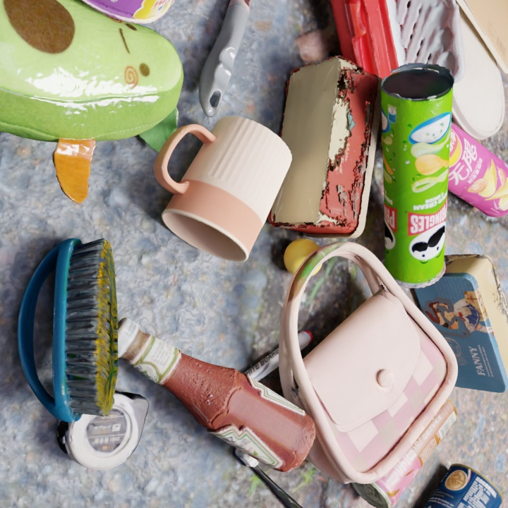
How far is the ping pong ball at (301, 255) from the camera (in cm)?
66.3
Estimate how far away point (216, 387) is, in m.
0.55
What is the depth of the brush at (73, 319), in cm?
50.2
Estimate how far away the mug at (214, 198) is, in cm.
57.5
